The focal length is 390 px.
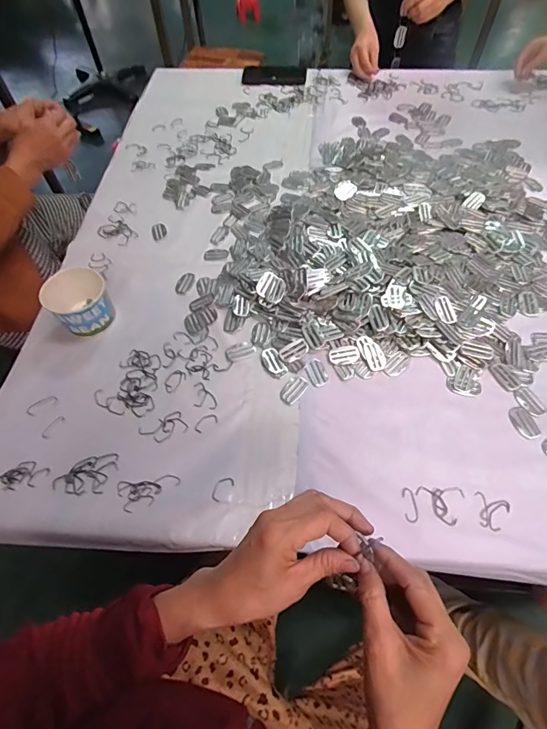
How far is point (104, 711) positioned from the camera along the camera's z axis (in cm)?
31.1

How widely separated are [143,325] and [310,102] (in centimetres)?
78.1

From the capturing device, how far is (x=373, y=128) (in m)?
0.941

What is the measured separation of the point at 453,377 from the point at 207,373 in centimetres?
36.6

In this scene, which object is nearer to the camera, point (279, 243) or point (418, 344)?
point (418, 344)

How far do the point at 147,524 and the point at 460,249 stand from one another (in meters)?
0.668

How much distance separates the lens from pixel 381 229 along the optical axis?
72.0 centimetres

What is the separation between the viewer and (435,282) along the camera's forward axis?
2.075ft

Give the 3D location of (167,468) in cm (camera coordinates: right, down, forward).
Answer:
(-14.0, 13.8, 51.7)

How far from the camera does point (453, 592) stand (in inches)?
31.01

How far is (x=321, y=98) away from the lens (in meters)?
1.020

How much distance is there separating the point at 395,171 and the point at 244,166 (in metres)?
0.322

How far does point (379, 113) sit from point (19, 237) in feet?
2.863

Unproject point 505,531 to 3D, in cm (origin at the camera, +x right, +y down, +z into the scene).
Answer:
(27.8, 20.0, 46.8)

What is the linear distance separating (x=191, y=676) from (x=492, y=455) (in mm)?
452

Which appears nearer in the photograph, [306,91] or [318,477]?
[318,477]

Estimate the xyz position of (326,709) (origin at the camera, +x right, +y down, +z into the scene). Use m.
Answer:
(0.069, 0.448, 0.506)

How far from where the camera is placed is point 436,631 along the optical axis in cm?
25.2

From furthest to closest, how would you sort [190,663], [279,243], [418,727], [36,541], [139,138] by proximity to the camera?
1. [139,138]
2. [279,243]
3. [36,541]
4. [190,663]
5. [418,727]

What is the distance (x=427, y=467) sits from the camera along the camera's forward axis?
50.8cm

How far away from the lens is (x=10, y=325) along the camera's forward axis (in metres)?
0.843

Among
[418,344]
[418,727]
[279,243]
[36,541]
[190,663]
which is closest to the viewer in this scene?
[418,727]
